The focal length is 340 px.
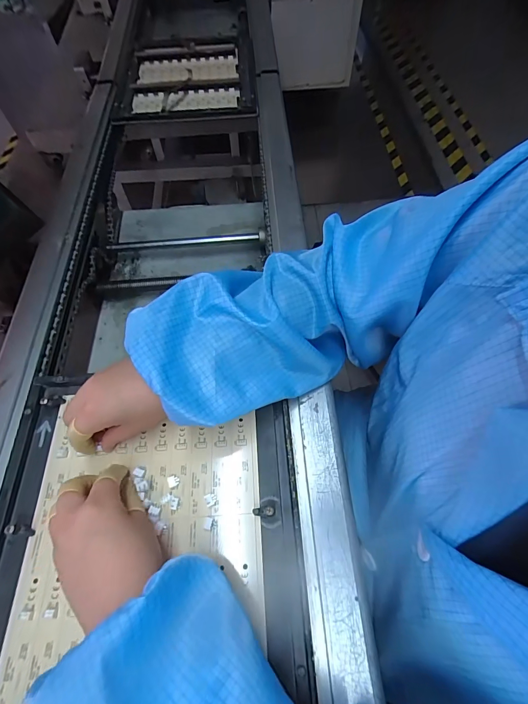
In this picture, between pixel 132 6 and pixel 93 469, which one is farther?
pixel 132 6

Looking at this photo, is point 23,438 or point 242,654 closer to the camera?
point 242,654

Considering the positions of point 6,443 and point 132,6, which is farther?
point 132,6

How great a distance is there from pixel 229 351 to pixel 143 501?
158 mm

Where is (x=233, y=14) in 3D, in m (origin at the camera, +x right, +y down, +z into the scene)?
(-0.076, -0.845, 0.860)

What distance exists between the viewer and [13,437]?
1.136ft

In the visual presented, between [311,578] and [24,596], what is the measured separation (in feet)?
0.791

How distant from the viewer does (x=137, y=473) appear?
0.328 meters

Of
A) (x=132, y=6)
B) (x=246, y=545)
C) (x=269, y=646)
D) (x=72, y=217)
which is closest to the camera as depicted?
(x=269, y=646)

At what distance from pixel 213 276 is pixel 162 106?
1.671 feet

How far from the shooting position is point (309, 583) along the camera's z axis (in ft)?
0.934

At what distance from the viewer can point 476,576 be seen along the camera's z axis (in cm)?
17.4

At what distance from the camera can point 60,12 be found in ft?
3.537

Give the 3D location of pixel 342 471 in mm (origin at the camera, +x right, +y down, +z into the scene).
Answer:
(73, 112, 322)

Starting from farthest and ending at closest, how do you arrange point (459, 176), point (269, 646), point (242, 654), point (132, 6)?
1. point (459, 176)
2. point (132, 6)
3. point (269, 646)
4. point (242, 654)

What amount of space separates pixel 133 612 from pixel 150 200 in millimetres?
1086

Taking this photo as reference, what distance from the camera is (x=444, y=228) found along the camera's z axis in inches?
9.54

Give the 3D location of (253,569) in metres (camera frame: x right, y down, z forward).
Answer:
(-0.009, 0.186, 0.294)

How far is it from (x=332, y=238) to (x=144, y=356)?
0.668 ft

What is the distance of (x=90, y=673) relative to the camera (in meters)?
0.173

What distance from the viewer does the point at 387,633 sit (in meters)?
0.309

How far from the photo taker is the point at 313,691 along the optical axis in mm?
251

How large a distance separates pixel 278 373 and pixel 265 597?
19.0 centimetres
